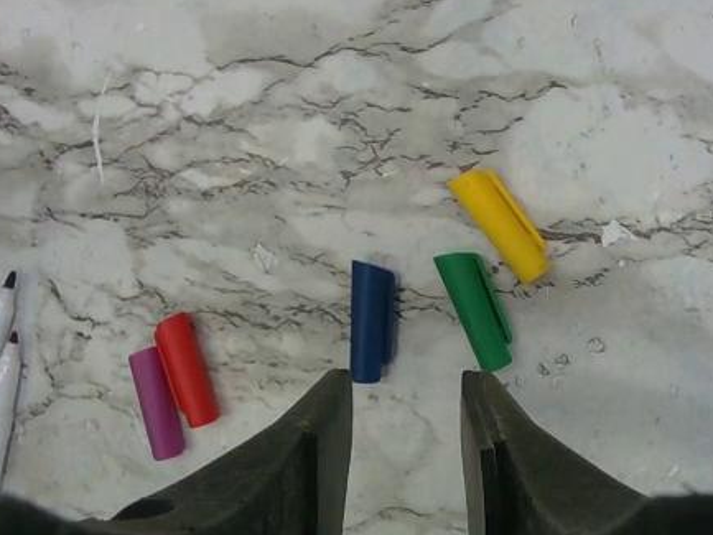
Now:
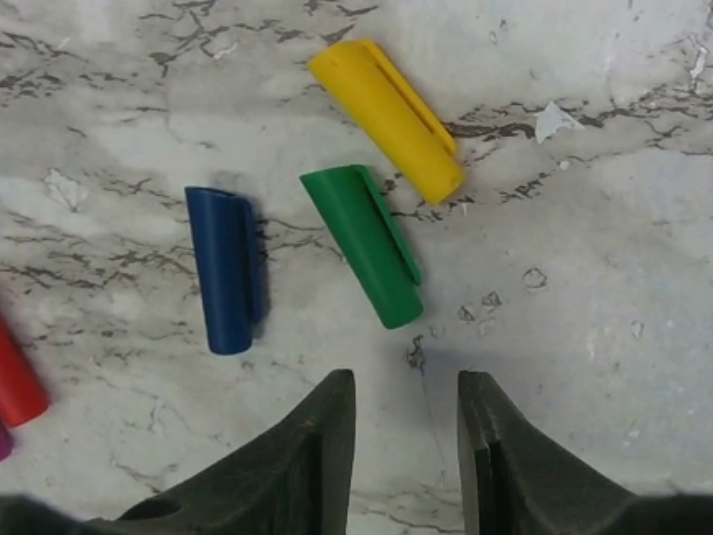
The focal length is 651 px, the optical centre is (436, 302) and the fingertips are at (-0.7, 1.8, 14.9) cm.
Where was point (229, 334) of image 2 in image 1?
[366, 369]
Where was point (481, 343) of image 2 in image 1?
[553, 393]
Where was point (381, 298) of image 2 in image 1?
[481, 351]
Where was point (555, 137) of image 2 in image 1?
[616, 244]
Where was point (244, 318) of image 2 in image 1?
[378, 358]
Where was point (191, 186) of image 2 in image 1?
[356, 260]
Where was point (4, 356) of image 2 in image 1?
[195, 375]
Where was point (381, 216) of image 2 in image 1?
[487, 290]
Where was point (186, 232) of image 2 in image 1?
[345, 293]
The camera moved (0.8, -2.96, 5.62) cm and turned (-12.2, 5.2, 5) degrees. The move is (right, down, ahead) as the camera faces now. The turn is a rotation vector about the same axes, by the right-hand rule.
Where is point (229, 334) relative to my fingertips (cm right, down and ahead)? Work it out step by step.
Match in image 1: (366, 369)
Lens distortion: small
Without the rotation = (366, 369) rotated by (12.2, -5.2, -5) degrees = (305, 238)
Shift in y = 238 − 334 = -96 px
Pixels from centre = 238 − 302 = -64 px
Depth = (focal length × move down − pixels from centre × move ahead) / shift = (651 × (-2.96) − (-64) × 5.62) / (-96) = (-1926.96 − (-359.68)) / (-96) = -1567.28 / (-96) = 16.3 cm
Right of the camera = (x − centre x) × depth / focal length = (229 − 436) × 16.3 / 651 = -5.2 cm
Down from the camera = (y − centre y) × depth / focal length = (334 − 302) × 16.3 / 651 = 0.8 cm
From the fingertips = (right, down, depth) − fingertips = (-5.2, 0.8, 16.3) − (-0.7, 1.8, 14.9) = (-4.5, -1.0, 1.4) cm
Would the fingertips close on that exact spot? no
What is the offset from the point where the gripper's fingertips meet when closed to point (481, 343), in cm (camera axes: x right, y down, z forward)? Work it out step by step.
Match in image 1: (553, 393)
Lens distortion: small
Without the rotation = (553, 393) rotated by (12.2, -5.2, -5) degrees = (494, 246)
Shift in y = 246 − 343 = -97 px
Pixels from centre = 246 − 302 = -56 px
Depth = (focal length × move down − pixels from centre × move ahead) / shift = (651 × (-2.96) − (-56) × 5.62) / (-97) = (-1926.96 − (-314.72)) / (-97) = -1612.24 / (-97) = 16.6 cm
Right of the camera = (x − centre x) × depth / focal length = (481 − 436) × 16.6 / 651 = 1.1 cm
Down from the camera = (y − centre y) × depth / focal length = (343 − 302) × 16.6 / 651 = 1.0 cm
From the fingertips = (right, down, depth) − fingertips = (1.1, 1.0, 16.6) − (-0.7, 1.8, 14.9) = (1.8, -0.8, 1.7) cm
Would the fingertips close on that exact spot? no
